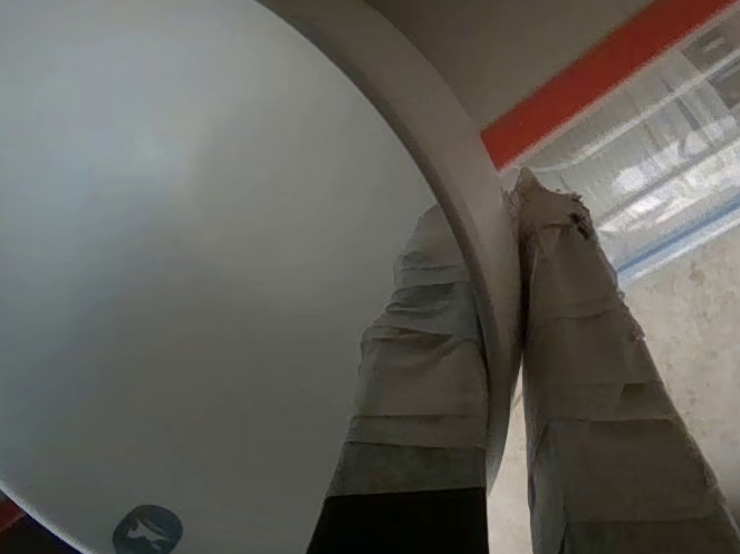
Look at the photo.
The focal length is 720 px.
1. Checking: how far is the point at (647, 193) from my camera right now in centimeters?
32.5 centimetres.
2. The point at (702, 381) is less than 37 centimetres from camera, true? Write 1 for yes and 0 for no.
0
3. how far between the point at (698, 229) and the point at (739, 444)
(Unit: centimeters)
41.2 centimetres.
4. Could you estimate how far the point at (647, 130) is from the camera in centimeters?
32.0 centimetres.
